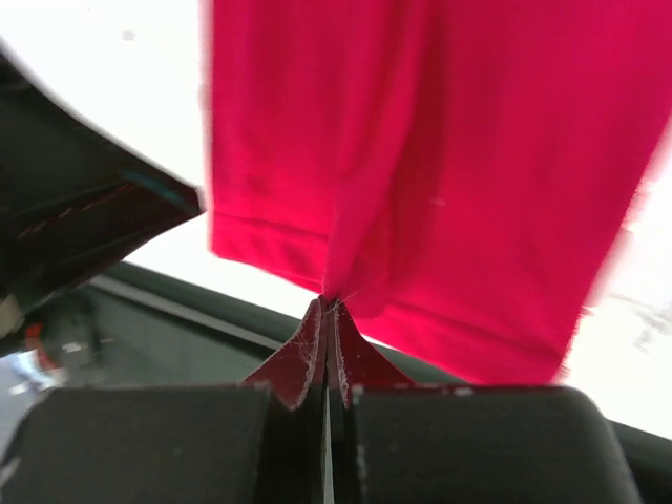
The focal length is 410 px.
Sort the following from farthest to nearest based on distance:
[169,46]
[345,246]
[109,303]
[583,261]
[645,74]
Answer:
[109,303], [169,46], [345,246], [583,261], [645,74]

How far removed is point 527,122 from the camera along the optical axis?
144mm

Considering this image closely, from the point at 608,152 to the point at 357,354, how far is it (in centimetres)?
11.3

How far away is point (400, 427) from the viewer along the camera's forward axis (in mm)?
32

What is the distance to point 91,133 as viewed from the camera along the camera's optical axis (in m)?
0.141

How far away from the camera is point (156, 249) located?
0.265 metres

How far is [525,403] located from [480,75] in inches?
5.57

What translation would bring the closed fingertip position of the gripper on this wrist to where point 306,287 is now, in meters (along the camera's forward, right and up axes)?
(0.065, -0.013, 0.003)

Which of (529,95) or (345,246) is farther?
(345,246)

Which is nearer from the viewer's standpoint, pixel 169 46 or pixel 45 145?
pixel 45 145

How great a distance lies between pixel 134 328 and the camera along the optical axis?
11.87 inches

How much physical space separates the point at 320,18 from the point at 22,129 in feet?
0.386

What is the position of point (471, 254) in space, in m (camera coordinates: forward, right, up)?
(0.160, 0.054, -0.001)

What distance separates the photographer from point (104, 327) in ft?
1.049

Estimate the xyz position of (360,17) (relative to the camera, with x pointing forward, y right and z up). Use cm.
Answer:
(15.9, 1.0, 9.2)

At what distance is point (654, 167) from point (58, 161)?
0.649 ft

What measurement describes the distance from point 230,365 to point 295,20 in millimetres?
200

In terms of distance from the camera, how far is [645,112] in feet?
0.427

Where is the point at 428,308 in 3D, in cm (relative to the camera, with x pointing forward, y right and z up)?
(17.5, 4.0, -2.3)

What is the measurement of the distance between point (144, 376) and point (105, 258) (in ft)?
0.649

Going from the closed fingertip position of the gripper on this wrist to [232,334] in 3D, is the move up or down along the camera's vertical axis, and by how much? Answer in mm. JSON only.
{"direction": "down", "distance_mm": 30}

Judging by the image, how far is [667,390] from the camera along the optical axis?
15.2 centimetres

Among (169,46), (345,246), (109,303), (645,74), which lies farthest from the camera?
(109,303)

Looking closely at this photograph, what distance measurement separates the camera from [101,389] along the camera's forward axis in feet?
0.113

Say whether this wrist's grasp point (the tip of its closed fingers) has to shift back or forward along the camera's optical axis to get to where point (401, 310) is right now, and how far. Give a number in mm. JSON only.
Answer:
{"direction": "forward", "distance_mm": 31}

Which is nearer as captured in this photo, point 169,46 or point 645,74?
point 645,74

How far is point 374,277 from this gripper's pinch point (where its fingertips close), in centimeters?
3.6
